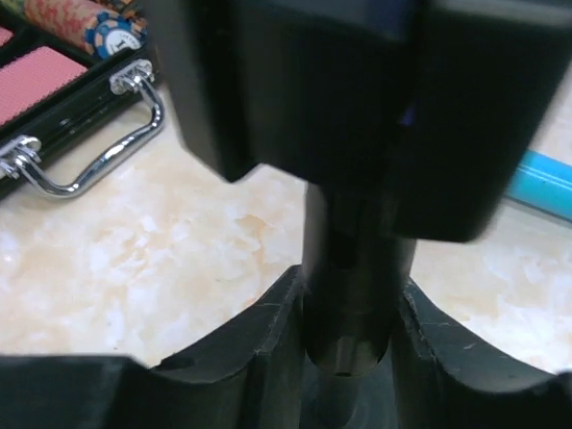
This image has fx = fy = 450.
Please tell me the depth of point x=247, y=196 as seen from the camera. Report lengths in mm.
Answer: 311 mm
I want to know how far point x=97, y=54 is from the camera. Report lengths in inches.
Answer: 14.1 in
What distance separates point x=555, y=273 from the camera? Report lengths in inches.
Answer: 10.5 in
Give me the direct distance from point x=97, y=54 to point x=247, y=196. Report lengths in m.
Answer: 0.164 m
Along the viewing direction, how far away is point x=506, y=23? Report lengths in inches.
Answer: 1.7 in
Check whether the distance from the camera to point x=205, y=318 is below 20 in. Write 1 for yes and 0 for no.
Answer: 1
